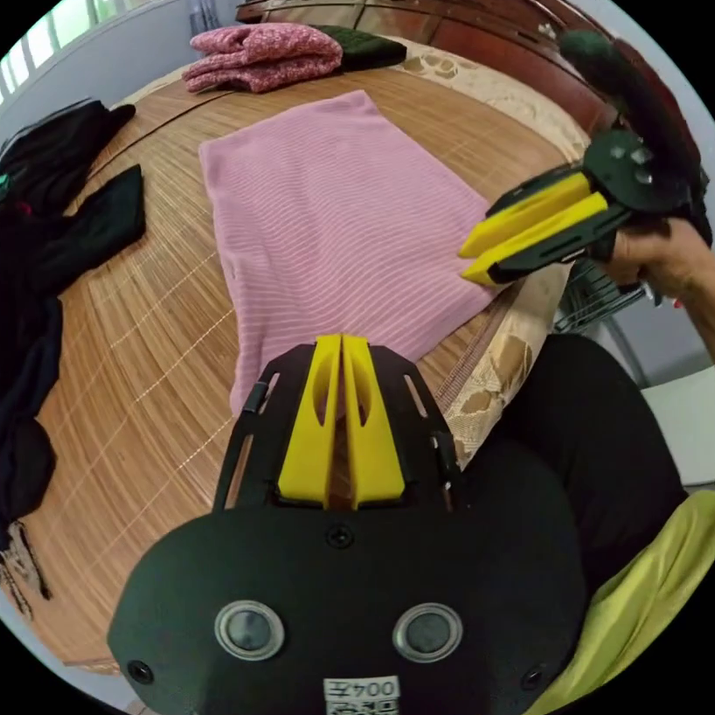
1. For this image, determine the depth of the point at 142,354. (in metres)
Roughly 0.215 metres from the viewpoint.
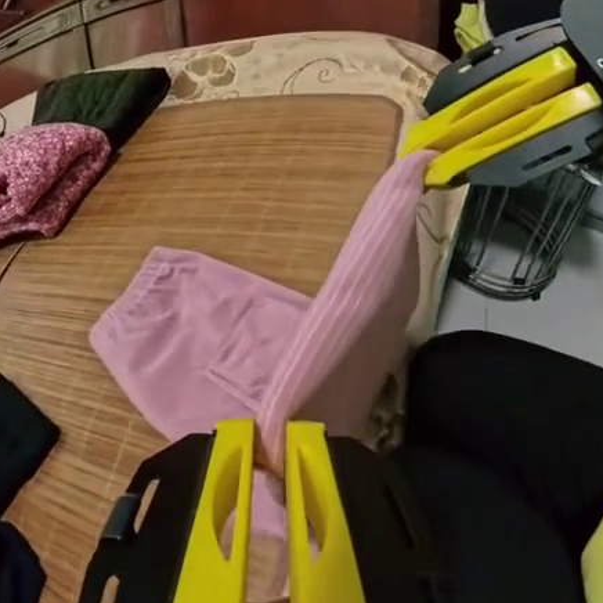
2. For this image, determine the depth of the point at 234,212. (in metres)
Roughly 0.826 metres from the viewpoint.
